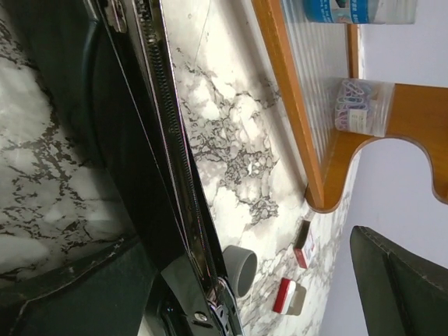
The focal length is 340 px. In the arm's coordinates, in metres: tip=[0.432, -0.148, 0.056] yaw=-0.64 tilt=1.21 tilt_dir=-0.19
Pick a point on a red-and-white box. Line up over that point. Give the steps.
Red-and-white box: pixel (303, 247)
Where the gripper would land: (173, 214)
Gap right in the image ≈ 0.205 m
Gap up in the image ≈ -0.152 m
Image right, in the arm's axes = (cos(yaw), sin(yaw)) = (cos(-0.64), sin(-0.64)) = (0.802, -0.597)
Image up, in the arm's axes = (-sin(yaw), cos(yaw)) = (0.597, 0.802)
Move = gap right × image right + gap up × image up = 0.205 × (0.802, -0.597) + (-0.152) × (0.597, 0.802) = (0.074, -0.244) m
Target = tip + move = (0.432, -0.148) + (0.074, -0.244) = (0.506, -0.392) m
Distance to move = √(0.074² + (-0.244)²) = 0.255 m
Lined up to begin with (within 0.02 m)? 0.255 ≥ 0.02, so no
